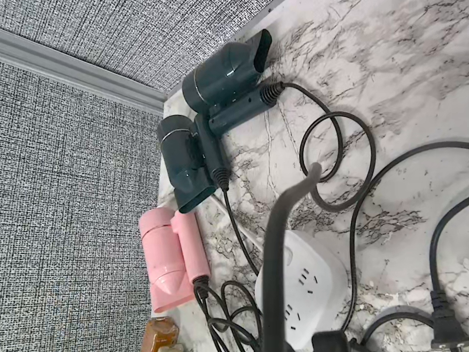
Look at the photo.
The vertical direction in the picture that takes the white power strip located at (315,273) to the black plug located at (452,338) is down.
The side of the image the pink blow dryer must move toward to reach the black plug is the right.
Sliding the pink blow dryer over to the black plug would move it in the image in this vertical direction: down.
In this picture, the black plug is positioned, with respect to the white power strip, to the right.
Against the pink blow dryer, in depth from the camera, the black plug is closer.
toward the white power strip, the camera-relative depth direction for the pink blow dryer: closer
